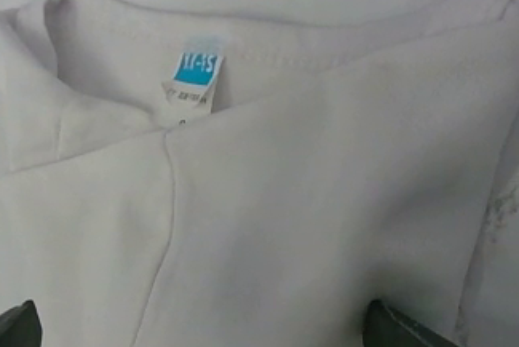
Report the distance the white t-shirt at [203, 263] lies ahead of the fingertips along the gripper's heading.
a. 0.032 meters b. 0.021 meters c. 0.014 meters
a.
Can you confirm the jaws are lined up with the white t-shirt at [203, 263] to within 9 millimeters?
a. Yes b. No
b.
